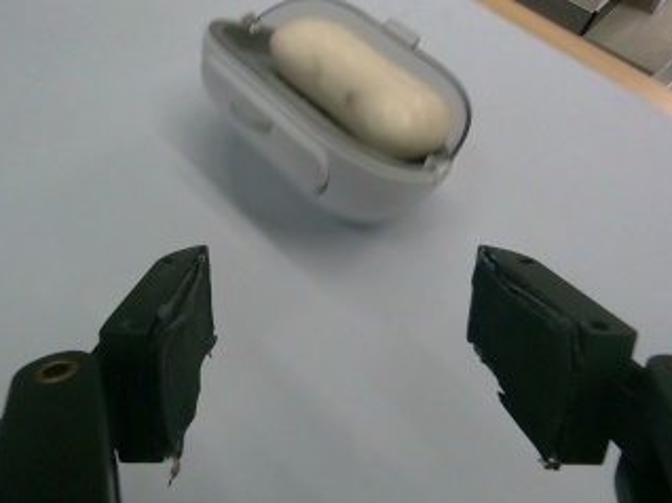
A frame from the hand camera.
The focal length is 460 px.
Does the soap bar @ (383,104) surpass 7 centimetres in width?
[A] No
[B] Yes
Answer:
A
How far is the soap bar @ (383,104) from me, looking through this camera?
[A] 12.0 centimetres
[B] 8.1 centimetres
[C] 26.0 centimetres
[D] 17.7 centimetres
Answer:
D
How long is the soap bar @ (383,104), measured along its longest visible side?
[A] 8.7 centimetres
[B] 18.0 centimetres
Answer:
A
